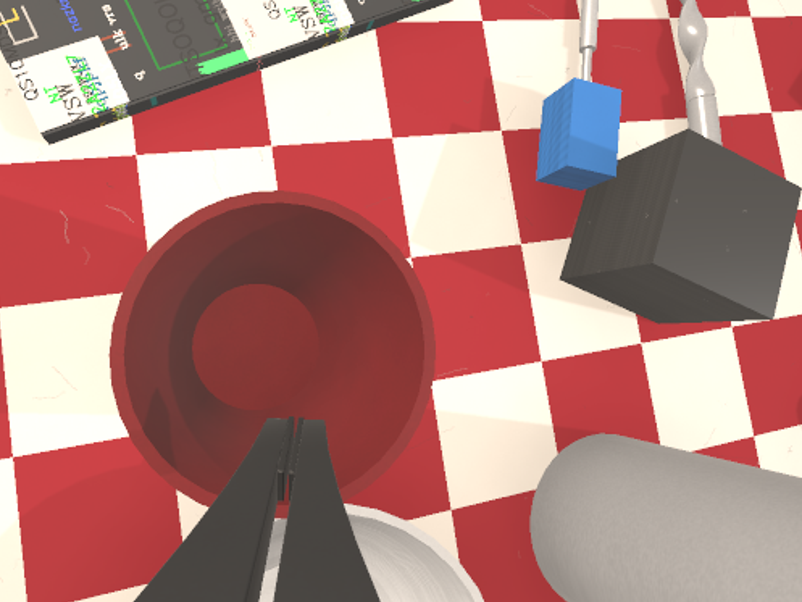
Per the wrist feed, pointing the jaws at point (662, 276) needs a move up.
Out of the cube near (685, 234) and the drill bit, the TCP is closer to the cube.
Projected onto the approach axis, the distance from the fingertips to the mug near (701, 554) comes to 16 mm.
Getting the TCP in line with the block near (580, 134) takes 108 mm right and 67 mm up.
